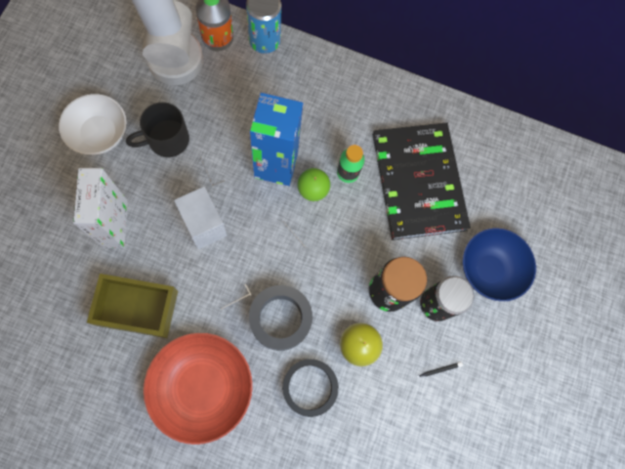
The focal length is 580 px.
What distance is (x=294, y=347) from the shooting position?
1056 millimetres

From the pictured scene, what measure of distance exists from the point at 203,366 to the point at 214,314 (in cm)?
9.6

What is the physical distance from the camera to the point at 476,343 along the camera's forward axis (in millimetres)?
1083

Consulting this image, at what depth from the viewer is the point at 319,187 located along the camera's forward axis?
3.550 feet

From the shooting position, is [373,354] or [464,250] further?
[464,250]

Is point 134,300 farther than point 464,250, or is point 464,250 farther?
point 464,250

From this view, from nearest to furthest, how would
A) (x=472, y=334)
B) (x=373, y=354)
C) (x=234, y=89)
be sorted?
(x=373, y=354) < (x=472, y=334) < (x=234, y=89)

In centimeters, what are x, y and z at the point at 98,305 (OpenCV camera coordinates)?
(-37.8, 12.5, 102.0)

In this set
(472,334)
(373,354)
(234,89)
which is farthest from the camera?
(234,89)

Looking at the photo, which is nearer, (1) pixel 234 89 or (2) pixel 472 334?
(2) pixel 472 334

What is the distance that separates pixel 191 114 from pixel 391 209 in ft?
1.446

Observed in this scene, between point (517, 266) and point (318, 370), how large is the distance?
42.8 cm

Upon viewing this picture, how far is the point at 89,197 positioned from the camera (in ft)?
3.046

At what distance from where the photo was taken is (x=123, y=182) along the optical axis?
1.117 meters

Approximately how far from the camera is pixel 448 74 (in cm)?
221.6

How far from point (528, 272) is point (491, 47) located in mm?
1448

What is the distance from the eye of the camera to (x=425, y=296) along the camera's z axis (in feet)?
3.463

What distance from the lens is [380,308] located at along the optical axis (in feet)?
3.516

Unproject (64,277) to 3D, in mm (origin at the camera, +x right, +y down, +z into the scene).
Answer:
(-456, 78, 1064)

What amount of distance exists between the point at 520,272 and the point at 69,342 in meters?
0.843

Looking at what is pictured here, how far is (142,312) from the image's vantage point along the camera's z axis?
3.459ft

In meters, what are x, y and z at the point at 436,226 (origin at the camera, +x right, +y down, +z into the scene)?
(0.238, -0.016, 1.114)

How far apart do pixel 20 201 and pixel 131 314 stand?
308mm
